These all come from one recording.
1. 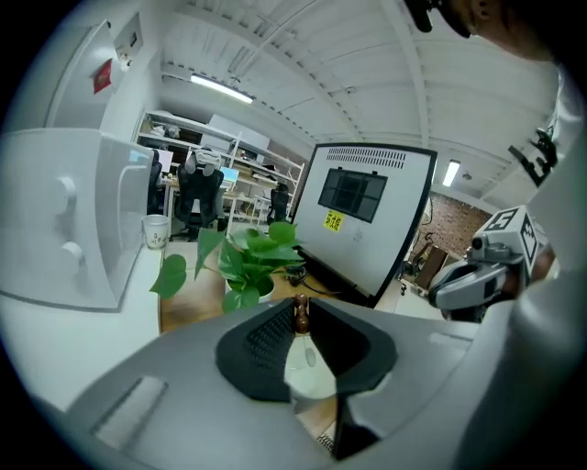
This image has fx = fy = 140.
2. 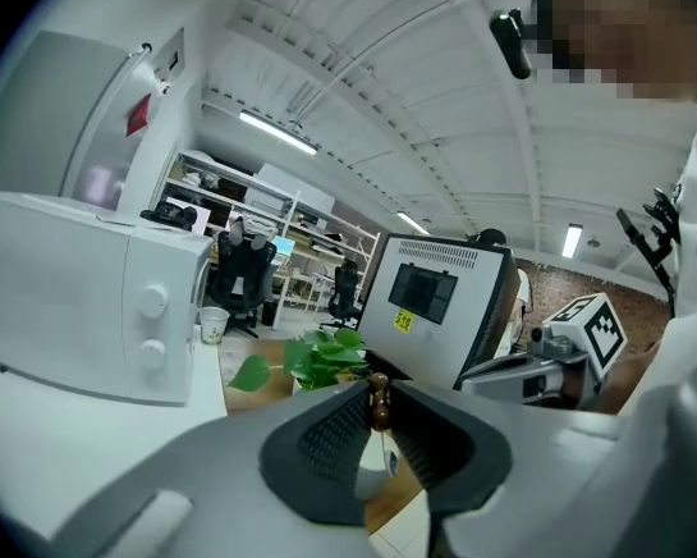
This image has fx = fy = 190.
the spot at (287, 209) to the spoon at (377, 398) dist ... 348.6 centimetres
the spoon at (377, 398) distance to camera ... 10.0 centimetres
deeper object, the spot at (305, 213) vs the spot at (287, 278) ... the spot at (305, 213)
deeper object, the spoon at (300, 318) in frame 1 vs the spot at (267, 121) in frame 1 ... the spot at (267, 121) in frame 1
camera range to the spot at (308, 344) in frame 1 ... 23.7 centimetres
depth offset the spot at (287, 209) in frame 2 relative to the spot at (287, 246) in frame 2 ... 68.8 centimetres
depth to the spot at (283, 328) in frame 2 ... 241.8 centimetres
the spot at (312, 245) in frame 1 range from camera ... 49.5 centimetres
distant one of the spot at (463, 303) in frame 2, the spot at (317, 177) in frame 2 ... the spot at (317, 177) in frame 2
